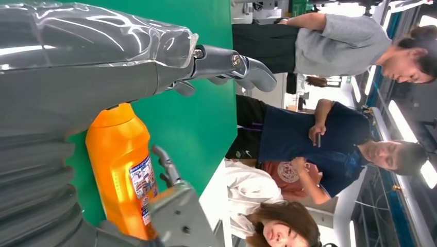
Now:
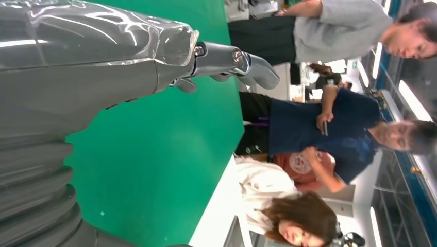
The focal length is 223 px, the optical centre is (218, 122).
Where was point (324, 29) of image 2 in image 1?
[325, 43]
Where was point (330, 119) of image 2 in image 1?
[323, 131]
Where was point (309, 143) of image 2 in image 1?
[299, 153]
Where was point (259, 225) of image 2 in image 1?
[242, 229]
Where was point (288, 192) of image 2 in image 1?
[274, 199]
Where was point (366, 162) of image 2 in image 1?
[353, 177]
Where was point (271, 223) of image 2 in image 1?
[254, 228]
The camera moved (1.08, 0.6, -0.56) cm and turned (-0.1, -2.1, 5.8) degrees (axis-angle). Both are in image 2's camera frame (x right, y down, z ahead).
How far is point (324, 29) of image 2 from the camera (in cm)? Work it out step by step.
In image 1: (325, 43)
Lens distortion: small
Corrected for the turn = (325, 43) rotated by (0.1, 2.1, -5.8) degrees = (327, 30)
Shift in x = 327 - 324 = 3 px, too small to triangulate
Depth by eye ≈ 105.8 cm
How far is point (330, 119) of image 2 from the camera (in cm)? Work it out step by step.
In image 1: (323, 131)
Lens distortion: small
Corrected for the turn = (323, 131) rotated by (0.1, 2.1, -5.8) degrees = (334, 120)
Shift in x = 334 - 330 = 4 px, too small to triangulate
Depth by eye ≈ 128.8 cm
